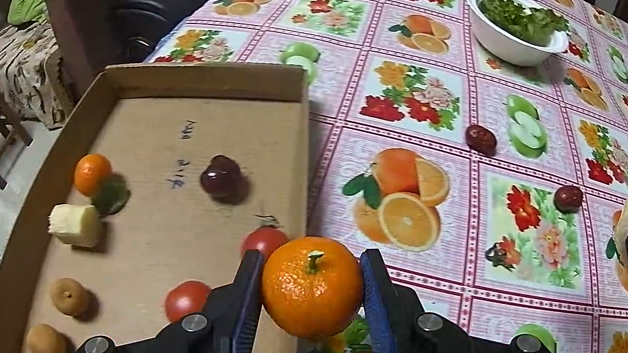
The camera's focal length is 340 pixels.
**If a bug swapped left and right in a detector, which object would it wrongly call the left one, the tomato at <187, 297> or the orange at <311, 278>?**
The orange

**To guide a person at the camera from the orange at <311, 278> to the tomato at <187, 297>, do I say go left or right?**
Left

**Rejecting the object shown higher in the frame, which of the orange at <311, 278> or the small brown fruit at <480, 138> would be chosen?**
The orange

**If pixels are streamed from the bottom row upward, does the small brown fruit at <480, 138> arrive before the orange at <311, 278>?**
No

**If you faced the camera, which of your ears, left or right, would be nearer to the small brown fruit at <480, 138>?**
Left

